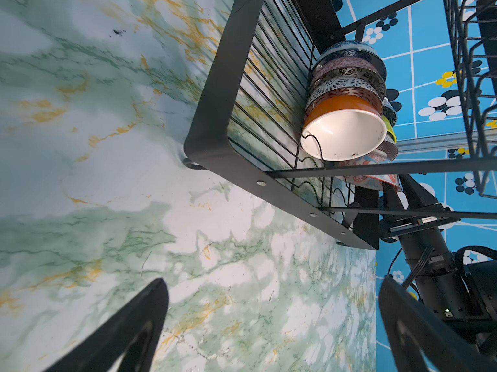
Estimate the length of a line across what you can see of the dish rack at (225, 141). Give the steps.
Actual size ≈ 38.0 cm
Opposite edges: (376, 11), (376, 249)
Apparent size = 249 − 11 = 238 px
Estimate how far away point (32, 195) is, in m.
0.12
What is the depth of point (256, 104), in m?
0.26
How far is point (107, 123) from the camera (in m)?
0.15
